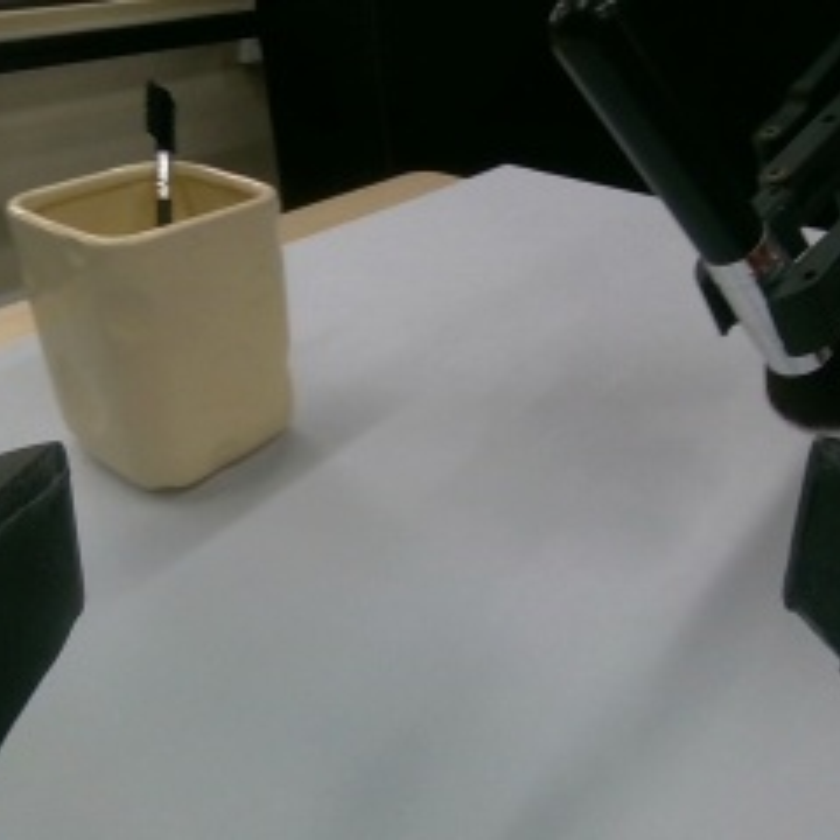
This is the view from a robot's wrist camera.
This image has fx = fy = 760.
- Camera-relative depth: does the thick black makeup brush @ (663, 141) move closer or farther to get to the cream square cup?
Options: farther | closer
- farther
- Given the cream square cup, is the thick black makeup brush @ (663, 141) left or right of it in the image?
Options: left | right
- right
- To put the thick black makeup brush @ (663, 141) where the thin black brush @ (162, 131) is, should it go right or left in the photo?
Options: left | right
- left
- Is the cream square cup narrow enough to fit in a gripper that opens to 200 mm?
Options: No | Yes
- Yes
